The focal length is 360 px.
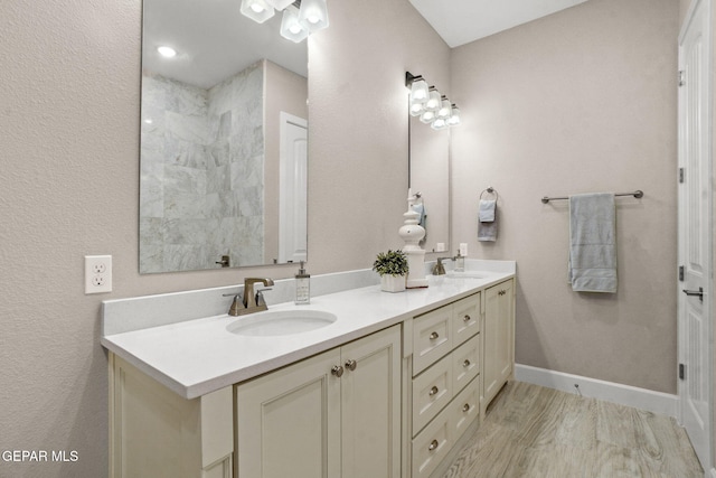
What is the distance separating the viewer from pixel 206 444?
0.70m

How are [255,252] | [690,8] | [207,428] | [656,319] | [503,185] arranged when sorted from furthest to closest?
[503,185] > [656,319] > [690,8] > [255,252] > [207,428]

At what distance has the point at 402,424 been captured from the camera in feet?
4.23

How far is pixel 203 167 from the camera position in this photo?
1.27 m

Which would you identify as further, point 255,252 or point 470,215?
point 470,215

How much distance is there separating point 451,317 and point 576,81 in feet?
6.56

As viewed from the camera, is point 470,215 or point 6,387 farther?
point 470,215

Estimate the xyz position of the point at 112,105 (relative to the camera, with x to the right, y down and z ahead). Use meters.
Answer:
(-0.72, -0.39, 1.06)

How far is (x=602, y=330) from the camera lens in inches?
94.0

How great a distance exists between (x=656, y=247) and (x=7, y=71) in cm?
305

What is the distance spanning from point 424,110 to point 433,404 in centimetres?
187

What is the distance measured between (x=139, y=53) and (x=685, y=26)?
2652mm

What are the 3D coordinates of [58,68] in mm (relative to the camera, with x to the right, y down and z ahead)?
(-805, -457, 966)

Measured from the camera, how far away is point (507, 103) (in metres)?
2.76

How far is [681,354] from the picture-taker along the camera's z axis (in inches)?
81.4

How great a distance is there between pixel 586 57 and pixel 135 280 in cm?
295

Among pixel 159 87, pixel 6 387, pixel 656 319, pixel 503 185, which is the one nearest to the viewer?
pixel 6 387

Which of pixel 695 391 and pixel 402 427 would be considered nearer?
pixel 402 427

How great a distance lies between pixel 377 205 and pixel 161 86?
1.26 meters

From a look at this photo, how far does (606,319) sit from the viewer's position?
7.79ft

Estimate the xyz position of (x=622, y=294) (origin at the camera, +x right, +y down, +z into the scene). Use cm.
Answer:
(171, 36, 232)

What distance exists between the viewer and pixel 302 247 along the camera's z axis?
5.33 feet

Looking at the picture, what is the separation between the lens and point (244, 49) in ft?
4.63
